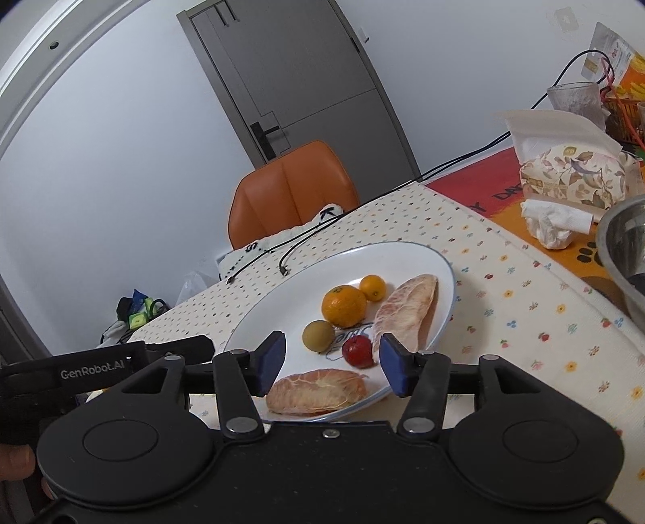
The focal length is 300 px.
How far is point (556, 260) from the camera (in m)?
0.21
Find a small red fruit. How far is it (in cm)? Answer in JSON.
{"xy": [357, 351], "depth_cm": 20.6}
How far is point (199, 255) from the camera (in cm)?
177.2
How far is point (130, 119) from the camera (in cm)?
138.2
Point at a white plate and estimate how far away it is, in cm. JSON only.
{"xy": [266, 323], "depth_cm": 29.5}
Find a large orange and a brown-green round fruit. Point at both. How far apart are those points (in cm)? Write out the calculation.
Large orange: pixel (344, 305), depth ≈ 24.9 cm
Brown-green round fruit: pixel (319, 335), depth ≈ 23.6 cm
Offset across the image ≈ 3.1 cm
Depth offset = 24.9 - 23.6 = 1.3 cm
Distance = √(offset across the image² + depth offset²) = √(3.1² + 1.3²) = 3.4 cm
